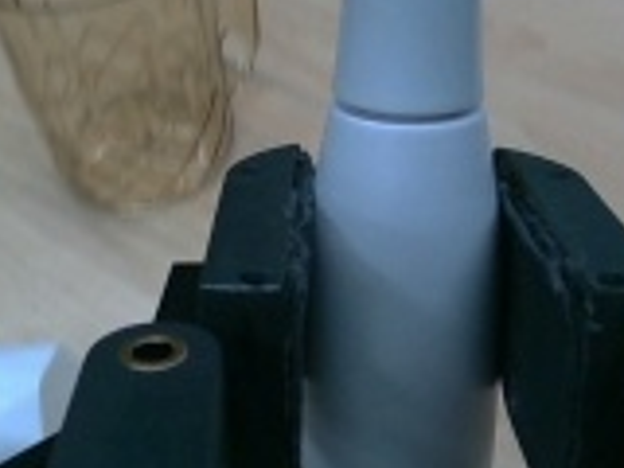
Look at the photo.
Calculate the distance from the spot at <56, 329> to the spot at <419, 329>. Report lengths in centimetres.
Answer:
22.7 cm
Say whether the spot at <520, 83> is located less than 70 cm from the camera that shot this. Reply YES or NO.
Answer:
YES
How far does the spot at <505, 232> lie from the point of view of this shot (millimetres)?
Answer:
94 mm
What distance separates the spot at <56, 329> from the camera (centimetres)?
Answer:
29.4 cm
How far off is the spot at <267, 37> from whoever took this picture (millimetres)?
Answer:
380 mm
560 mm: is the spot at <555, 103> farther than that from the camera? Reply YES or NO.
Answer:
NO
